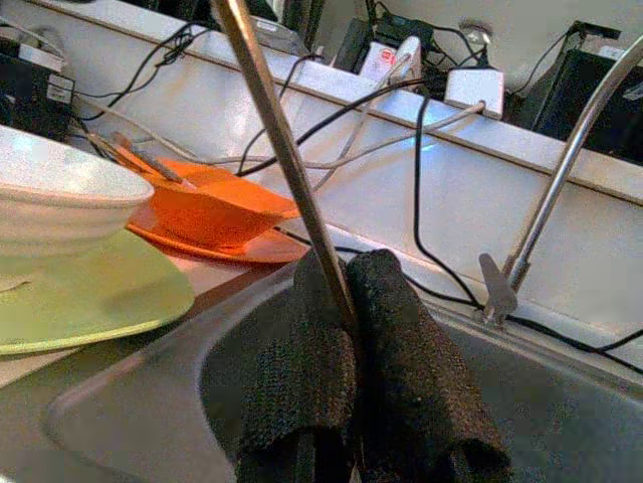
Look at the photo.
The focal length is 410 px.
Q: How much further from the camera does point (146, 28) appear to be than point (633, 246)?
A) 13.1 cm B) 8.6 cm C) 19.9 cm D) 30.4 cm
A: B
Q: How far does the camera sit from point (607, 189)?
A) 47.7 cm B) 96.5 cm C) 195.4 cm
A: A
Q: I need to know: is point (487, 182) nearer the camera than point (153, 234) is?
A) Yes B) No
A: B
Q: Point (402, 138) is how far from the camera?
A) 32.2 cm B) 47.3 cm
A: B
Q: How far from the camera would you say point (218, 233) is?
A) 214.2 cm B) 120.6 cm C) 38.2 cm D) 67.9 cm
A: C
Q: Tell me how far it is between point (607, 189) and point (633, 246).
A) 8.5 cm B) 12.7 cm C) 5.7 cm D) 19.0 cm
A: A
